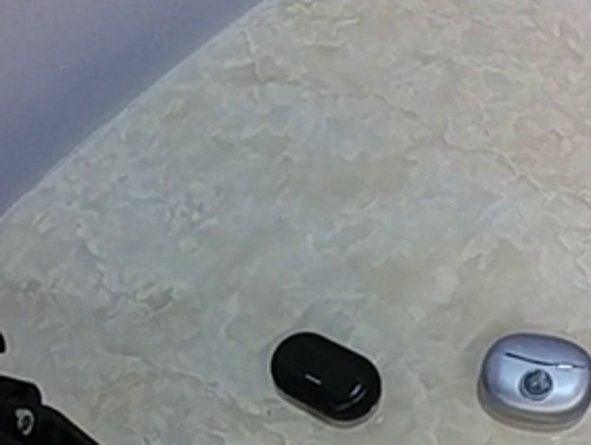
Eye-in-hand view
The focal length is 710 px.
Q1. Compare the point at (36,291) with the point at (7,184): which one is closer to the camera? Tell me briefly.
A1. Pretty sure it's the point at (36,291).

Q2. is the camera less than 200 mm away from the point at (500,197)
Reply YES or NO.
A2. NO

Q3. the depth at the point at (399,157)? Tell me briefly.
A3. Depth: 486 mm.

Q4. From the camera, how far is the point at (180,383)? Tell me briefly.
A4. Roughly 432 mm.

